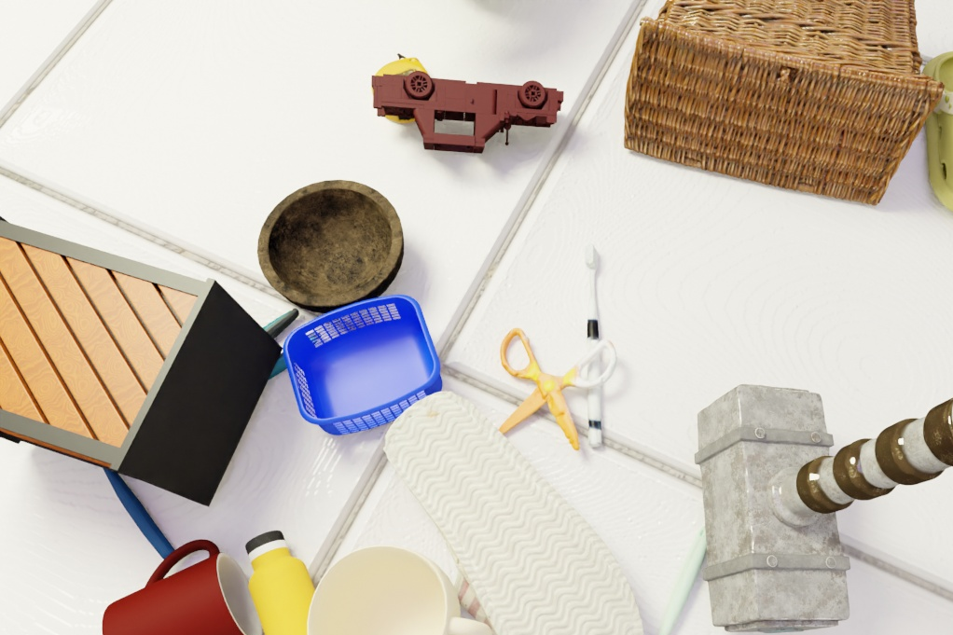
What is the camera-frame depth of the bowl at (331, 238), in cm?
74.6
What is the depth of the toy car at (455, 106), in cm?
78.9
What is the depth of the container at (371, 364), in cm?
70.6
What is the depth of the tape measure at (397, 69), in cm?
83.1
